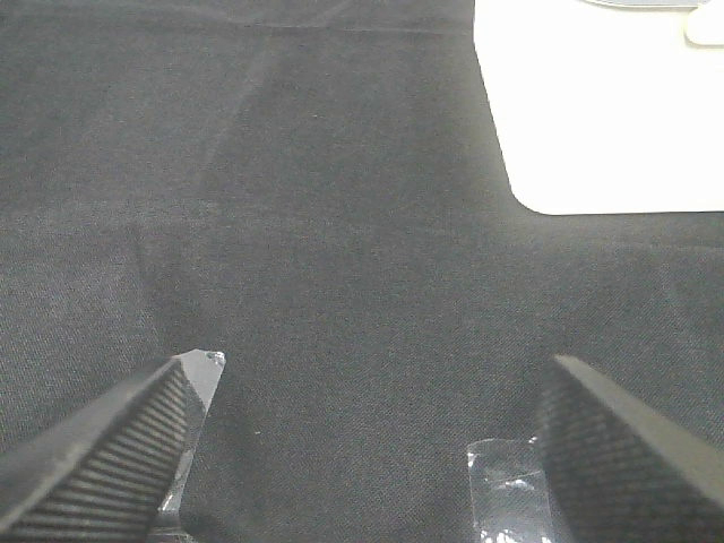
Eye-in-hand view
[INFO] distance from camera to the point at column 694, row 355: 0.390 metres
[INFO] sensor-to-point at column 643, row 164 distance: 0.474 metres
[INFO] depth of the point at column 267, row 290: 0.438 metres
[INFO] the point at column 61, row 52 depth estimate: 0.665 metres
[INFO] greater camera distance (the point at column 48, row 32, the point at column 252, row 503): the point at column 48, row 32
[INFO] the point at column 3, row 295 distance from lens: 0.442 metres
